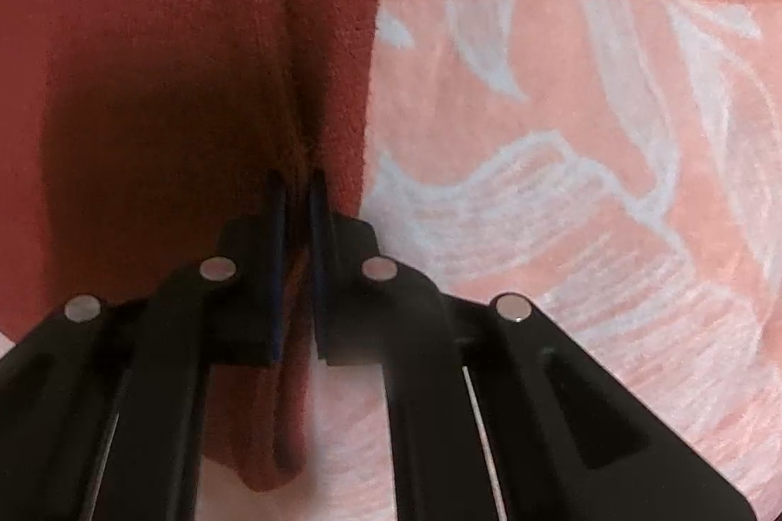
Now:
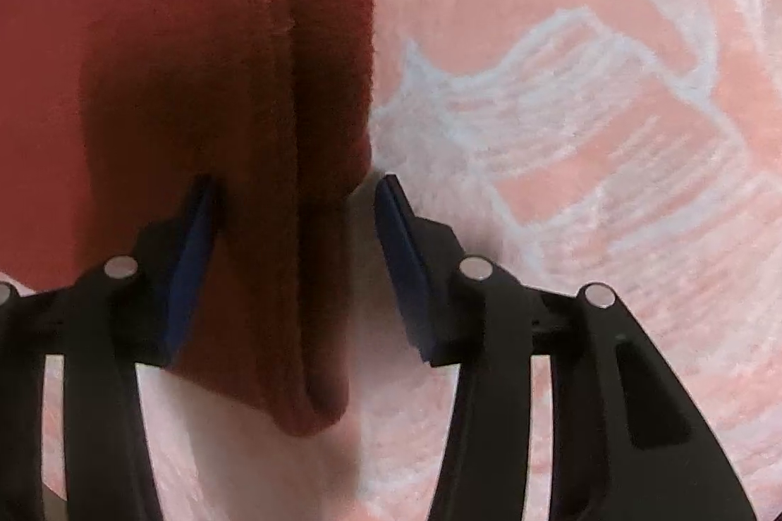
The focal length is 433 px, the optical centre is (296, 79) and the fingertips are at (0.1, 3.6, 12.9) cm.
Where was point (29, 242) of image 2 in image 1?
out of view
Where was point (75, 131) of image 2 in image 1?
[44, 176]
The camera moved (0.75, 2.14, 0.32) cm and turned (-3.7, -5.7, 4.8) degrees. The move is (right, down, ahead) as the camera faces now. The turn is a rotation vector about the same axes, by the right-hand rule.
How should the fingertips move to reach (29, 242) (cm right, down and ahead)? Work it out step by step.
In image 1: out of view, so can't triangulate
Estimated depth ≈ 18.7 cm
Right of the camera ≈ -14.3 cm
Down from the camera ≈ 8.7 cm
From the fingertips = (right, down, depth) - fingertips = (-14.3, 8.7, 18.7) - (0.1, 3.6, 12.9) = (-14.4, 5.1, 5.8) cm
If I closed now, would that point be between the fingertips? no
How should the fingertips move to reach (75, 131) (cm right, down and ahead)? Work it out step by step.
In image 1: (44, 176)
Lens distortion: too large to triangulate
Estimated depth ≈ 17.2 cm
Right of the camera ≈ -9.8 cm
Down from the camera ≈ 2.3 cm
From the fingertips = (right, down, depth) - fingertips = (-9.8, 2.3, 17.2) - (0.1, 3.6, 12.9) = (-9.9, -1.3, 4.3) cm
If I closed now, would that point be between the fingertips? no
